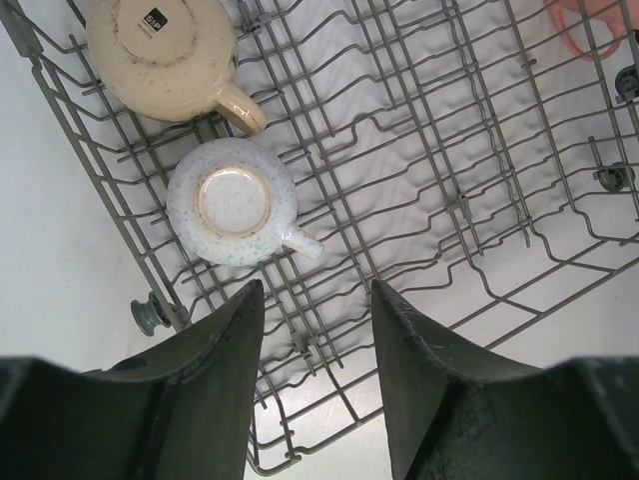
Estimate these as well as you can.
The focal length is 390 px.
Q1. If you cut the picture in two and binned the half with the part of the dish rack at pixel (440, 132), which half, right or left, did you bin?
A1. right

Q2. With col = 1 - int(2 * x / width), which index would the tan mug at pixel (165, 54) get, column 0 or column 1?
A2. column 1

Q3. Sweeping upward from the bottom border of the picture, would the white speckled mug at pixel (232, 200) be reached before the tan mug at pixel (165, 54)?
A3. yes

